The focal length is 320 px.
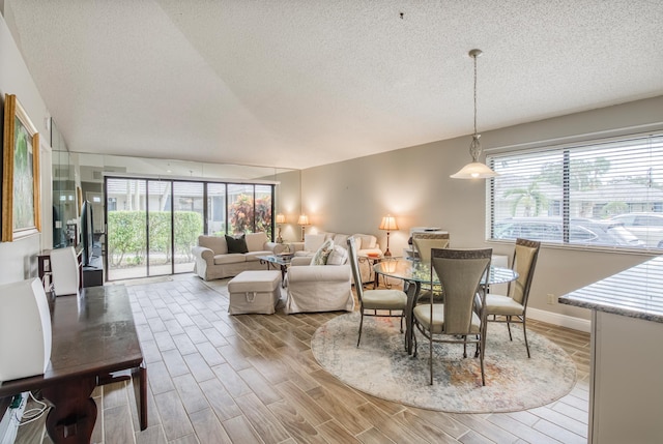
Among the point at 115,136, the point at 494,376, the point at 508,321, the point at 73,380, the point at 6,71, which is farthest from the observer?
the point at 115,136

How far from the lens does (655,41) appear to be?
2.46m

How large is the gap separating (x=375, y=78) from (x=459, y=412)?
325 cm

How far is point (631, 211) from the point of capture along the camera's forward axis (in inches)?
129

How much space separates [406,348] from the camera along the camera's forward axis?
3.00m

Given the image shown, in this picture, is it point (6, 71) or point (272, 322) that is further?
point (272, 322)

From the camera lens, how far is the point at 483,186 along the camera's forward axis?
4.38 m

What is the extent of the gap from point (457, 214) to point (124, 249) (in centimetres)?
622

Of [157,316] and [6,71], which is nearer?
[6,71]

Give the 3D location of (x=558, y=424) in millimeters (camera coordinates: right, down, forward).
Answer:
(1419, 1267, 1978)

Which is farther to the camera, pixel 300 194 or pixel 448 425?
pixel 300 194

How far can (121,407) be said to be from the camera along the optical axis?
2.20 m

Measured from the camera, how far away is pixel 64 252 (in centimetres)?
229

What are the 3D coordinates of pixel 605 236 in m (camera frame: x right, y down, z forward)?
(2.97, 0.16, 3.43)

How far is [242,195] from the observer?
299 inches

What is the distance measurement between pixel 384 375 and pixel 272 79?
3479 millimetres

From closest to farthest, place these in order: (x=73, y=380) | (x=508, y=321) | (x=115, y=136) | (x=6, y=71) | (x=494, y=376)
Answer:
(x=73, y=380), (x=6, y=71), (x=494, y=376), (x=508, y=321), (x=115, y=136)

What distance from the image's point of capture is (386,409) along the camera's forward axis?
7.03 feet

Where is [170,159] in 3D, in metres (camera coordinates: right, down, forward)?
(-3.33, -1.29, 6.56)

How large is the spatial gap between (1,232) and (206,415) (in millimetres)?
1568

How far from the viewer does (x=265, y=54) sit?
339 cm

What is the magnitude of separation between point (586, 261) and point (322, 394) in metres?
3.24

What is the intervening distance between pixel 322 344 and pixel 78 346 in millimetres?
2145
